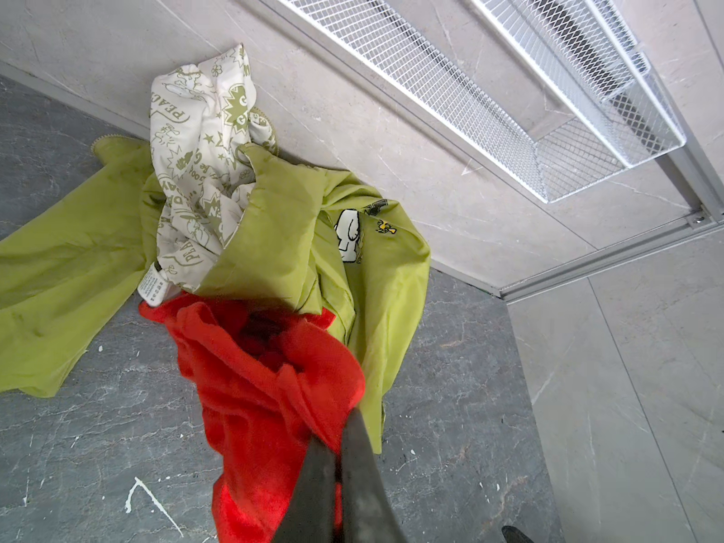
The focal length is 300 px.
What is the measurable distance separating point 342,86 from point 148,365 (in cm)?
39.0

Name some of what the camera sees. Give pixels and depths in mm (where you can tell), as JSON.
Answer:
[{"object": "white printed cloth", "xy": [197, 140], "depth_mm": 318}, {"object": "large olive-green cloth", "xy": [282, 235]}]

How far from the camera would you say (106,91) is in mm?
375

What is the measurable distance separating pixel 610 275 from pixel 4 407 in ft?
3.302

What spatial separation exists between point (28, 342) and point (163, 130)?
0.213 meters

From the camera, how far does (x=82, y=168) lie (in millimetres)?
341

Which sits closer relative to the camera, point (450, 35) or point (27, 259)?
point (27, 259)

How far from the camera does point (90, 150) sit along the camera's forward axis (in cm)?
35.2

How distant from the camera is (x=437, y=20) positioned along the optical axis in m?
0.332

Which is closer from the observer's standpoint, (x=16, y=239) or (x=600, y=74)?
(x=16, y=239)

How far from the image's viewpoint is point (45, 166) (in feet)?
1.045

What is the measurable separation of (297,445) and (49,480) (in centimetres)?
31.2

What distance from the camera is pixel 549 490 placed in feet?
2.178

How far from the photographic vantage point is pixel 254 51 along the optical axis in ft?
1.142

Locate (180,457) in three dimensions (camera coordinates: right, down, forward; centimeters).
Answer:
(-18.9, 18.0, 30.8)

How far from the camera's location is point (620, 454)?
0.653m

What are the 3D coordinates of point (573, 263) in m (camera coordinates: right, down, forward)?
(0.510, -0.019, 0.773)

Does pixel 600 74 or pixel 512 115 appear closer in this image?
pixel 600 74
